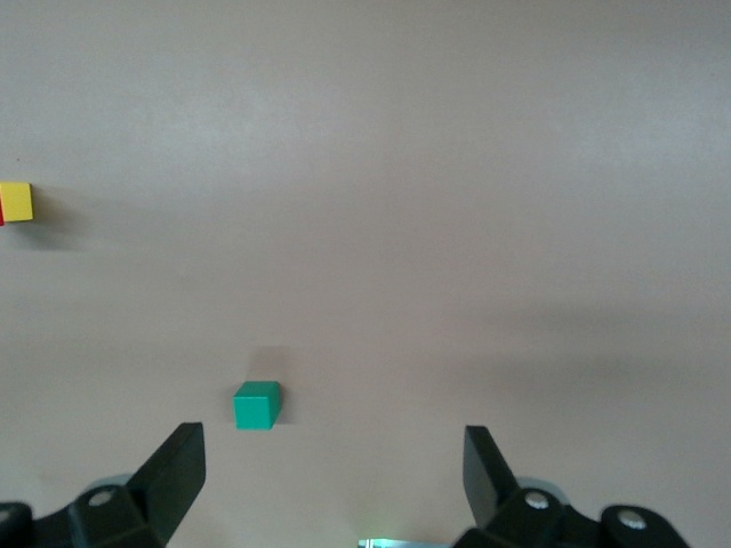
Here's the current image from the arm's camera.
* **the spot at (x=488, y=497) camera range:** 12.1cm
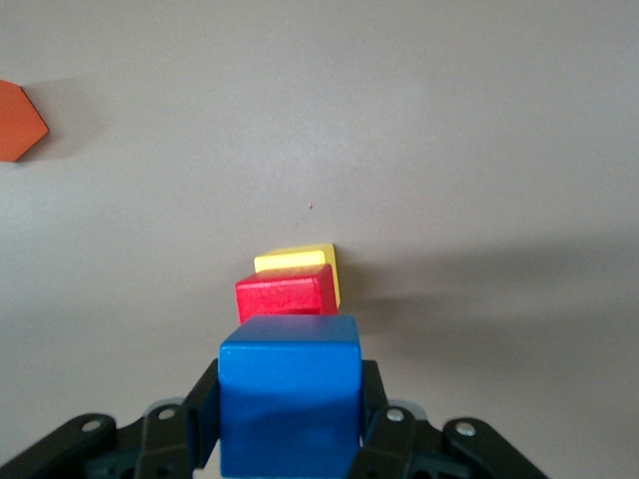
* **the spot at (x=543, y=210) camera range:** 27.9cm
